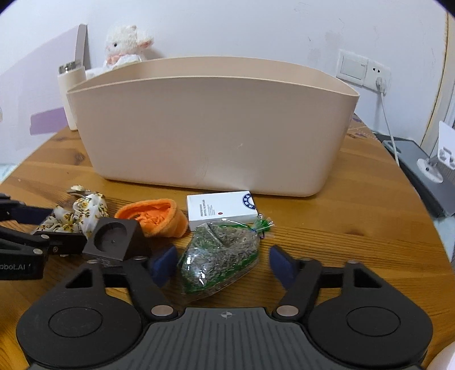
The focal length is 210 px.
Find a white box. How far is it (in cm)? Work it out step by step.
Location: (234, 206)
Endpoints: (188, 213), (254, 205)
Apparent span = √((254 - 188)² + (213 - 205)²) = 66 px
Real span ≈ 5.8 cm
Depth = focal length × real span / apparent span = 210 × 5.8 / 66 = 18.5 cm
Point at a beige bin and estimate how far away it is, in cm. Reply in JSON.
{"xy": [263, 126], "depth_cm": 15.0}
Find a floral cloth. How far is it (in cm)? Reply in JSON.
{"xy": [89, 208], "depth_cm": 16.3}
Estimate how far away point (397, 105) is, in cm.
44.6
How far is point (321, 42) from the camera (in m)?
0.399
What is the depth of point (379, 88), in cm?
42.6
